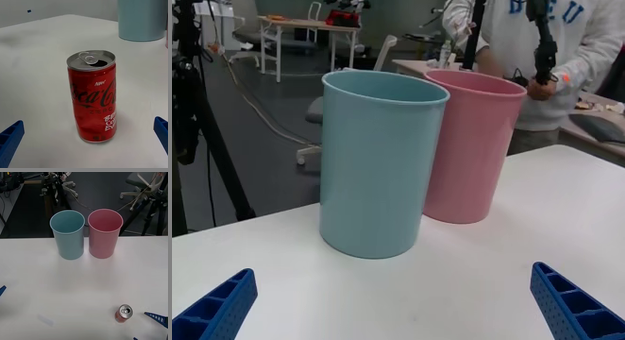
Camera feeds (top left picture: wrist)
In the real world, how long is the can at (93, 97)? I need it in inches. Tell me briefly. At its longest, the can at (93, 97) measures roughly 4.3 in.
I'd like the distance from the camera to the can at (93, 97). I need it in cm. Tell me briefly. Relative to the camera, the can at (93, 97) sits at a depth of 18.0 cm.
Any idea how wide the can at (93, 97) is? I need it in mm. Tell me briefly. The can at (93, 97) is roughly 49 mm across.
